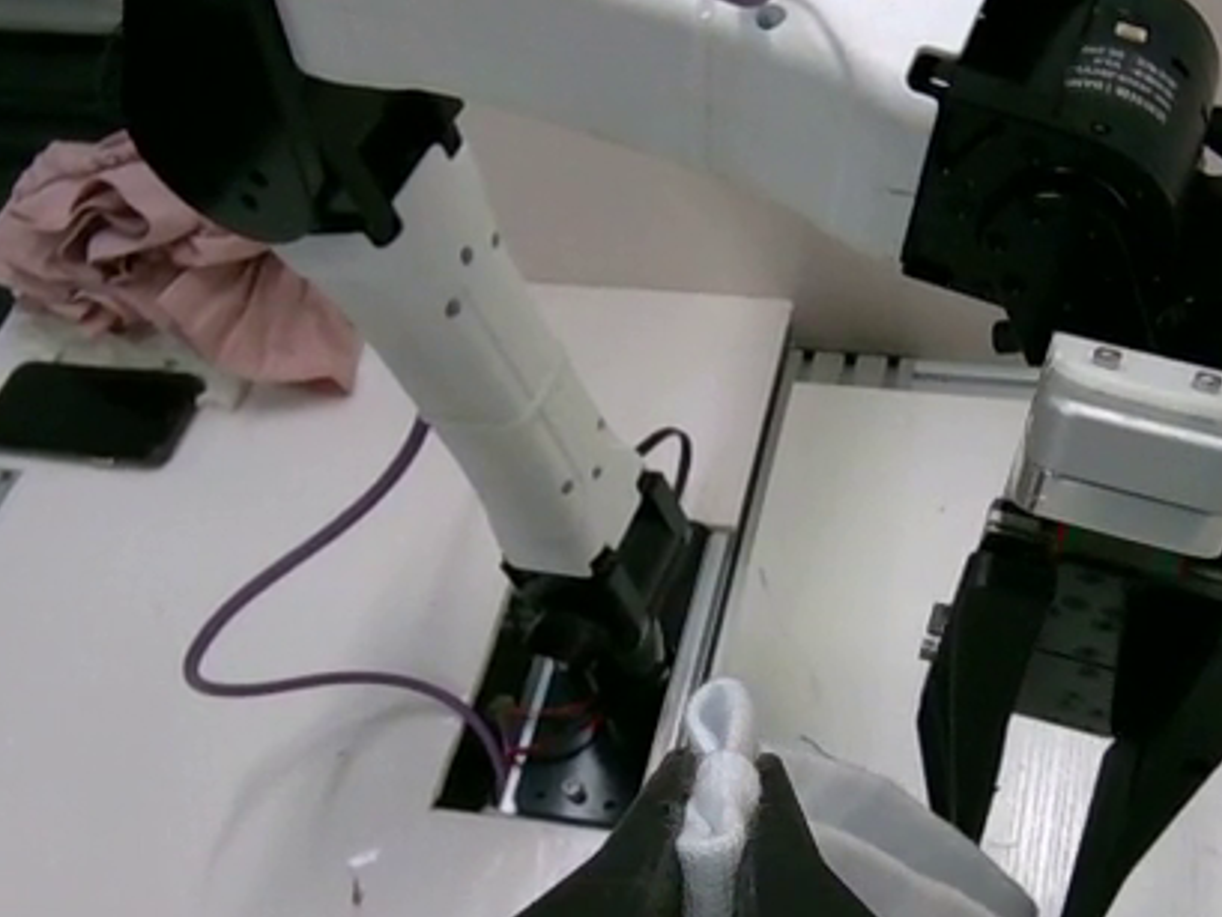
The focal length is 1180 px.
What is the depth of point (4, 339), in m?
0.87
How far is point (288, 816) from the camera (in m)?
0.65
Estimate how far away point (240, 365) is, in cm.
79.9
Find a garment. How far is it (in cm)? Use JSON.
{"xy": [94, 240], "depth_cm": 79.5}
